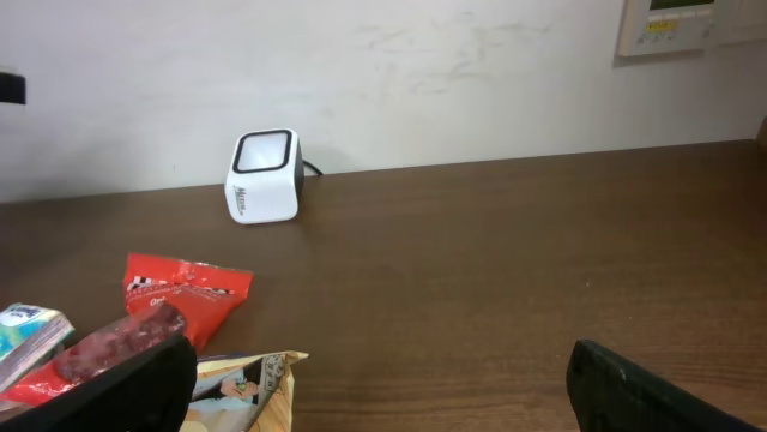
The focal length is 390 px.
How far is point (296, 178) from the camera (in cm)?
52.5
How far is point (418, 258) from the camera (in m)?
0.414
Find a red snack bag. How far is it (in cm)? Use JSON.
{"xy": [204, 288], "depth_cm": 35.2}
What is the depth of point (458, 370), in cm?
28.8
